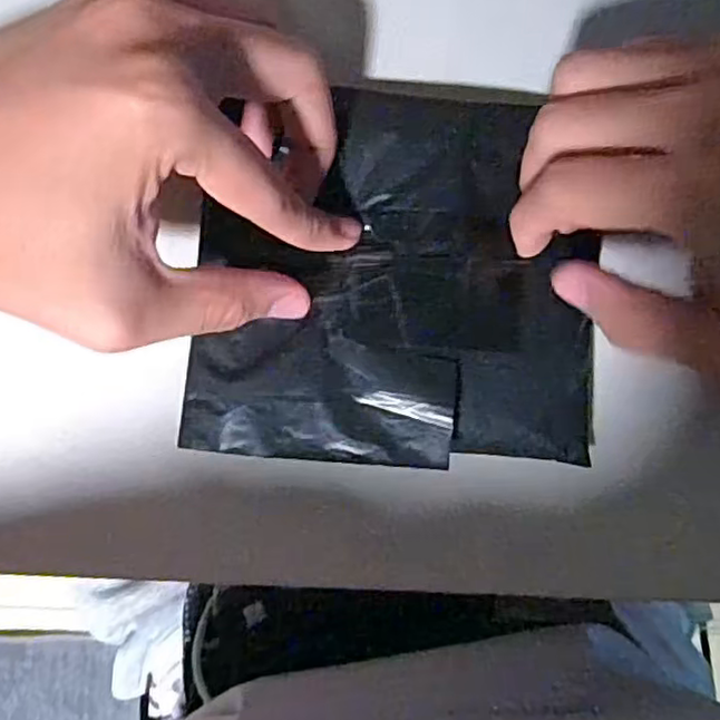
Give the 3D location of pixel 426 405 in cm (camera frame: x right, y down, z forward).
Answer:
(2.3, 1.5, 24.4)

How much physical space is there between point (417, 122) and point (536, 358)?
0.309 feet

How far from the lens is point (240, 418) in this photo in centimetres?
25.0

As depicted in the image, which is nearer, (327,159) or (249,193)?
(249,193)

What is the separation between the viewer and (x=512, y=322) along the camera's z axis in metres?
0.251

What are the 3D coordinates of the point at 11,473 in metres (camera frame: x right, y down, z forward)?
(-0.125, 0.040, 0.268)

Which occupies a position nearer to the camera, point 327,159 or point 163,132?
point 163,132

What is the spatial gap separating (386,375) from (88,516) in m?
0.129

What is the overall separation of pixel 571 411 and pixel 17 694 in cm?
108.7

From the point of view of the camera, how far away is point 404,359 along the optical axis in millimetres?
247

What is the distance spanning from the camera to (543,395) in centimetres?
25.6

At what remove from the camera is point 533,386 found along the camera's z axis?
0.255 meters

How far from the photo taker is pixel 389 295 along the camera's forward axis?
0.817ft

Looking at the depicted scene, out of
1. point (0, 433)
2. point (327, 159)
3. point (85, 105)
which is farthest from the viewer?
point (0, 433)

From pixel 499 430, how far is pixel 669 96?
124 millimetres

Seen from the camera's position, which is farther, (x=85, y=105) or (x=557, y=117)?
(x=557, y=117)

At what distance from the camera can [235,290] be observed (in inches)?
8.72

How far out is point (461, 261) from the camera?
0.820 feet

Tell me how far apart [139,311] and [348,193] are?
86mm

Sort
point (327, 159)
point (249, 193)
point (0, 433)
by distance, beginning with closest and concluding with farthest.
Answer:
point (249, 193)
point (327, 159)
point (0, 433)

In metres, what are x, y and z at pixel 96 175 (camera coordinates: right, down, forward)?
(-0.068, -0.048, 0.183)

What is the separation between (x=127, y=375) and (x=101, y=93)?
0.430ft

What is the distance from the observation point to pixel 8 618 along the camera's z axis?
1.074 m
